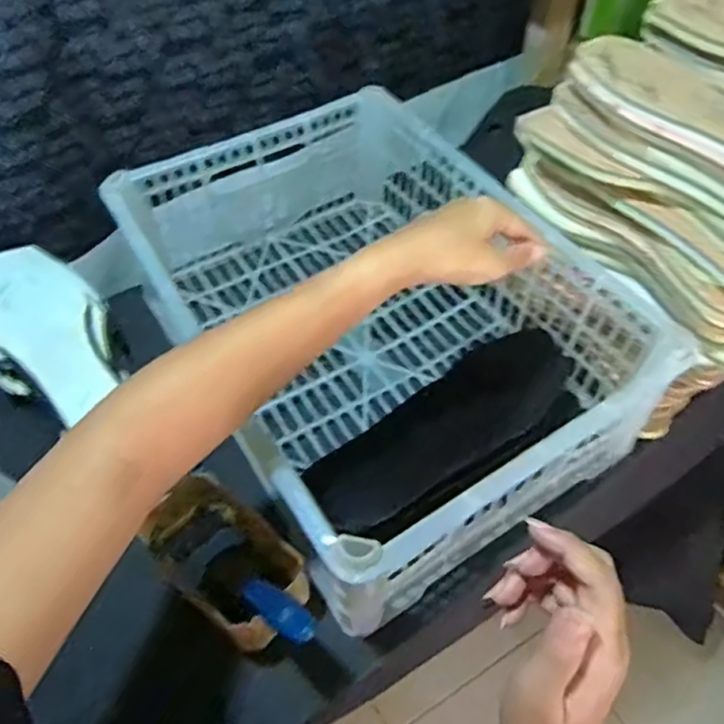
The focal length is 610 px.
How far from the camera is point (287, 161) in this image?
0.657m

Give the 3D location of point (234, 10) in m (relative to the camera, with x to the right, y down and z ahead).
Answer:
(-0.152, -0.419, 0.728)

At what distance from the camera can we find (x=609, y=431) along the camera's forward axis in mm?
503

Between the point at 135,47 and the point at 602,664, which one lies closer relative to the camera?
the point at 602,664

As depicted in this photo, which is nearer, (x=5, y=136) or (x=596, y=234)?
(x=596, y=234)

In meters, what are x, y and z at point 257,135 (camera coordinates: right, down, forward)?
(-0.106, -0.230, 0.619)

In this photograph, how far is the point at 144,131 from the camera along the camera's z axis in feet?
2.469

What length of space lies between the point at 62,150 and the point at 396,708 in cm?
112.1

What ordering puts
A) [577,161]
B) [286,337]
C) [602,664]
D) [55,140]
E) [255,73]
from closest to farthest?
1. [602,664]
2. [286,337]
3. [577,161]
4. [55,140]
5. [255,73]

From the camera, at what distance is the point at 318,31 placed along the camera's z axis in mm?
815

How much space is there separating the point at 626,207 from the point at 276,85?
20.80 inches

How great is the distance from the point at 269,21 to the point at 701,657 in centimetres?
132.0

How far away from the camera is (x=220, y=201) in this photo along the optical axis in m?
0.637

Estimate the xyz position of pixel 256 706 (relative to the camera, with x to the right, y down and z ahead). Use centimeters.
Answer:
(-7.4, 24.1, 42.7)

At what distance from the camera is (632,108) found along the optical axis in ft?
1.526

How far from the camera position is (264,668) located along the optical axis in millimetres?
437

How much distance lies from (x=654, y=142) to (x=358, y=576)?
0.382m

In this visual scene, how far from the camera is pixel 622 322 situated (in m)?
0.498

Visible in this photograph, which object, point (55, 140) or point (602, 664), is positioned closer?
point (602, 664)

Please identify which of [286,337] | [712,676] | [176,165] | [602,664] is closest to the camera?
[602,664]

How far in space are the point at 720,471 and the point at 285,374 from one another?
0.675m

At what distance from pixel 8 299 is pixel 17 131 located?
207 millimetres

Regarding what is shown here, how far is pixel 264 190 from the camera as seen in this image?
665mm
